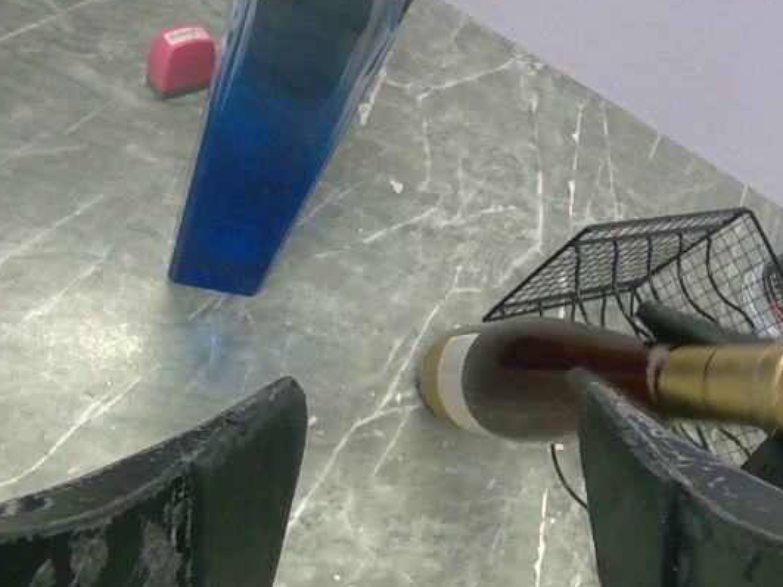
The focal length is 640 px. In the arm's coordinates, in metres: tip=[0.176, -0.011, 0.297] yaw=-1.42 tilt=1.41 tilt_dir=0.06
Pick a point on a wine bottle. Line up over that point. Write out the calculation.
Wine bottle: pixel (515, 382)
Spot straight below the gripper: (213, 547)
Offset right in the picture ≈ 0.115 m
Offset up in the picture ≈ 0.076 m
Picture right, in the arm's axes = (cos(yaw), sin(yaw)) = (cos(-1.42), sin(-1.42)) = (0.150, -0.989)
Picture up, in the arm's axes = (-sin(yaw), cos(yaw)) = (0.989, 0.150)
Move = offset right · picture right + offset up · picture up = 0.115 · (0.150, -0.989) + 0.076 · (0.989, 0.150) = (0.092, -0.102) m
Goal = tip + move = (0.176, -0.011) + (0.092, -0.102) = (0.268, -0.113) m
Distance to move = √(0.092² + (-0.102)²) = 0.137 m
Lined up to begin with (within 0.02 m)? 0.137 ≥ 0.02, so no
